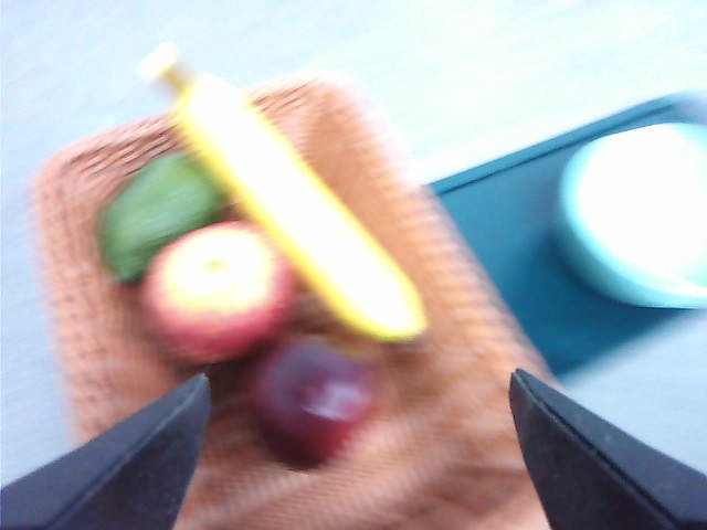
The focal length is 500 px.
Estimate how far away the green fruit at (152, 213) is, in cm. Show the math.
True span ≈ 7.2 cm
Edge pixels: (101, 252), (206, 172)
Apparent span = √((206 − 101)² + (252 − 172)²) = 132 px
Depth = focal length × true span / apparent span = 500 × 7.2 / 132 = 27.3 cm
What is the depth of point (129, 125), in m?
0.30
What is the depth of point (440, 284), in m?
0.27
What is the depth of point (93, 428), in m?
0.22
